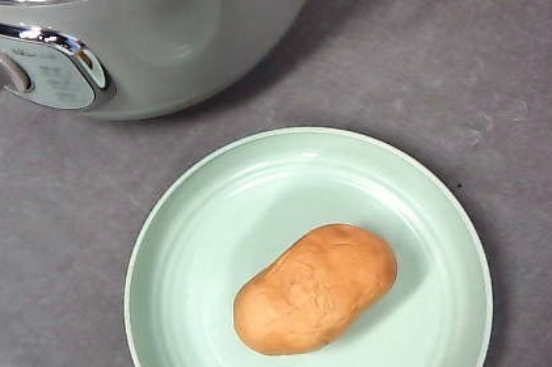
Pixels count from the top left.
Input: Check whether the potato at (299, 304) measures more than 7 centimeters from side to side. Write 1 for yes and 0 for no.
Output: 0
